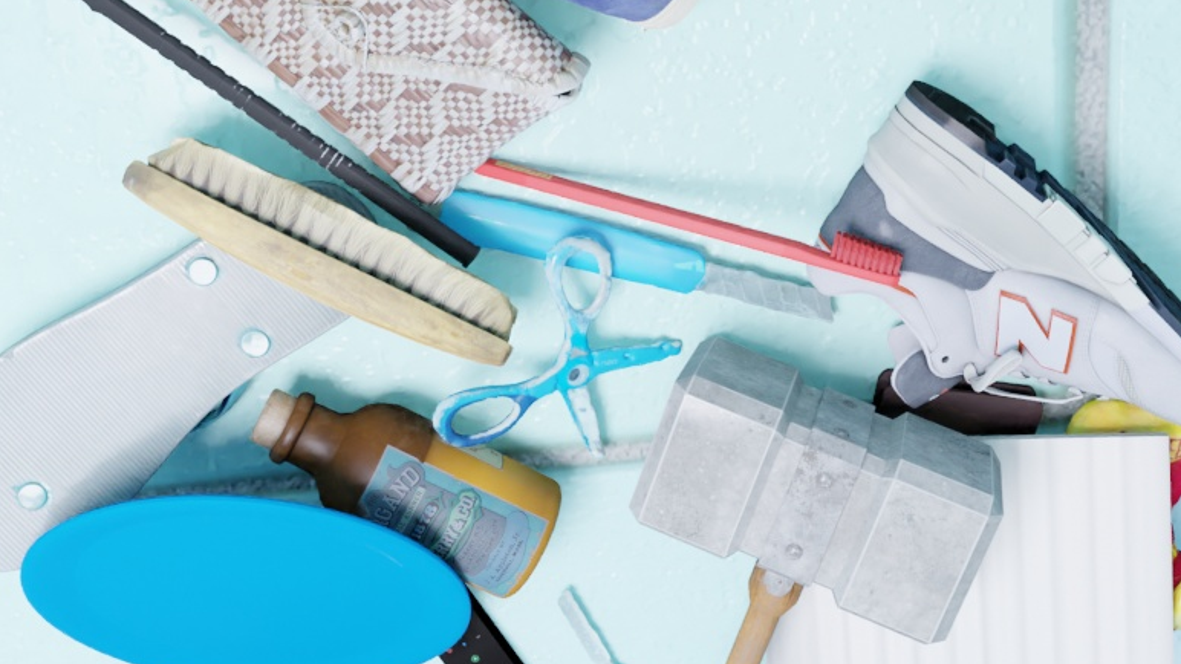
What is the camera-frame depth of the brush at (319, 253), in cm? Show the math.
Edge pixels: (130, 163), (508, 352)
Real size across the view ≈ 19.8 cm
Size in pixels = √((508 - 130)² + (352 - 163)²) = 423 px
Focal length ≈ 1400 px
Depth = focal length · real size / size in pixels = 1400 · 19.8 / 423 = 65.5 cm
